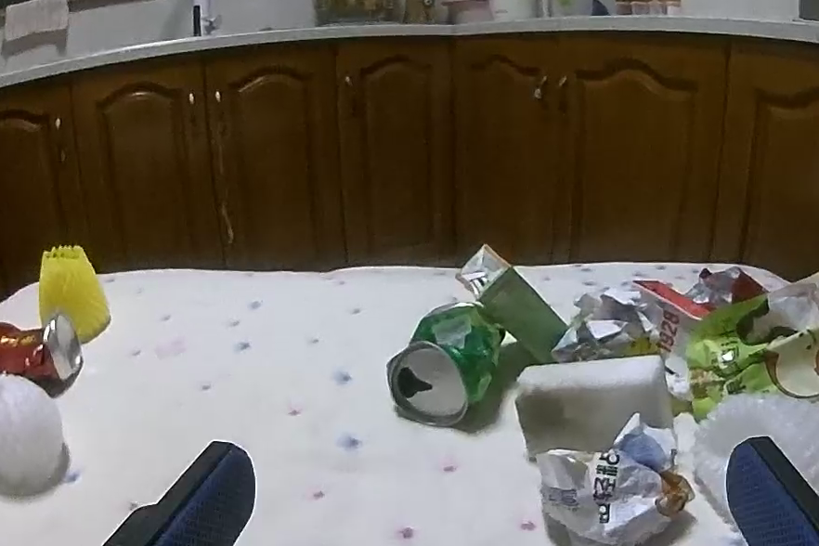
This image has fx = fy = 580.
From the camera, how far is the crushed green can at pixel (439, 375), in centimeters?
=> ~33.7 cm
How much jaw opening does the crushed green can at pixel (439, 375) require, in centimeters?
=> ~5.5 cm
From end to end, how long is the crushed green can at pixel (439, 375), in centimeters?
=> ~8.3 cm
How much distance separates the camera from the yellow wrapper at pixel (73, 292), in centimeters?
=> ~41.0 cm
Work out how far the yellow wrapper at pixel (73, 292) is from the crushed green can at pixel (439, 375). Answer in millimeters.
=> ~347 mm
